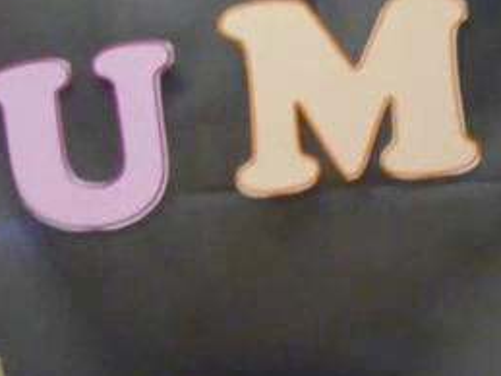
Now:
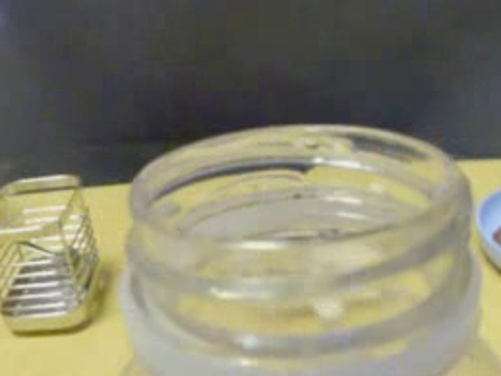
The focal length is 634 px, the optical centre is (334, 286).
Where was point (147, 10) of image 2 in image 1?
[172, 273]
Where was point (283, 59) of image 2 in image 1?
[290, 319]
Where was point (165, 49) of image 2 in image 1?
[187, 308]
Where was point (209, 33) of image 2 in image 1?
[225, 296]
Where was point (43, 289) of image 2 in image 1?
out of view
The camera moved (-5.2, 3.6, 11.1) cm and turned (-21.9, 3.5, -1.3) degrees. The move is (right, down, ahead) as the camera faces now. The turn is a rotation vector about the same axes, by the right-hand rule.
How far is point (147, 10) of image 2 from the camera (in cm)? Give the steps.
Same point in image 1: (172, 273)
Lens distortion: too large to triangulate
Depth ≈ 70.6 cm
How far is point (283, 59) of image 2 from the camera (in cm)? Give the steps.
Same point in image 1: (290, 319)
Lens distortion: too large to triangulate
Depth ≈ 75.5 cm
